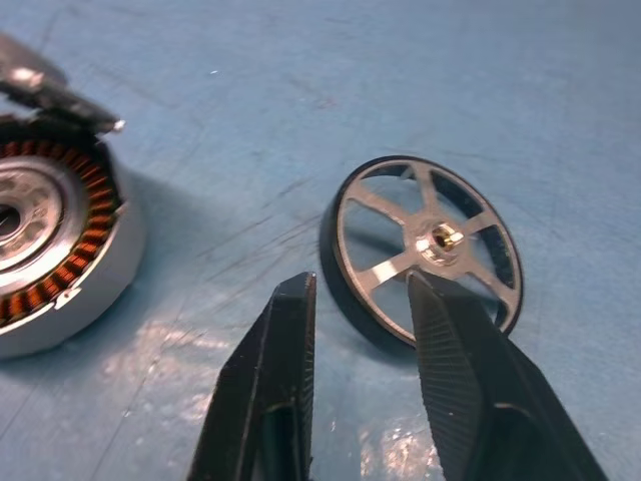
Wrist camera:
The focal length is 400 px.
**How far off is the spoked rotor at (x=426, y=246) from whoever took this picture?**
Maybe 16.2 cm.

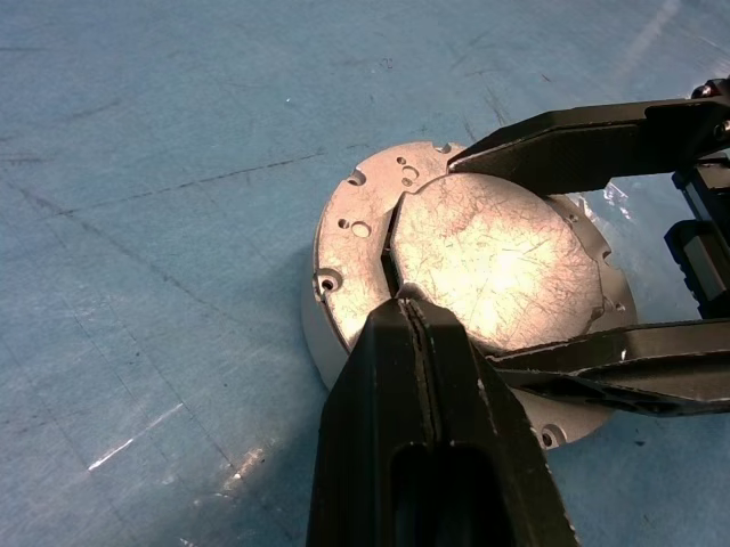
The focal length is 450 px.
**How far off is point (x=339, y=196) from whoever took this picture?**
Maybe 12.3 cm.

